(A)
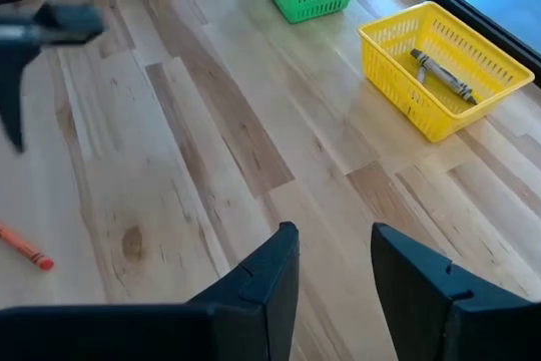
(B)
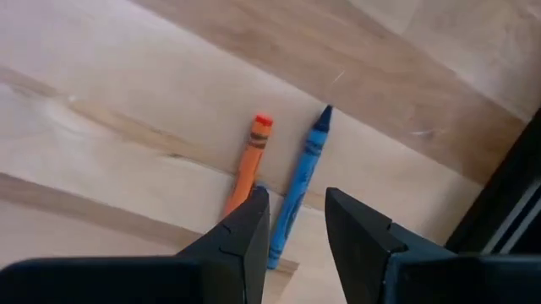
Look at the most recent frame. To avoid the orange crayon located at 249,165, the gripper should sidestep right.
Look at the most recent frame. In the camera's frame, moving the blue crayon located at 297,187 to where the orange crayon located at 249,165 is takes 0.9in to the left, 0.5in up and 0.3in back.
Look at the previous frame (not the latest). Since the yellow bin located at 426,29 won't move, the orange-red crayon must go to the right in the image to meet it.
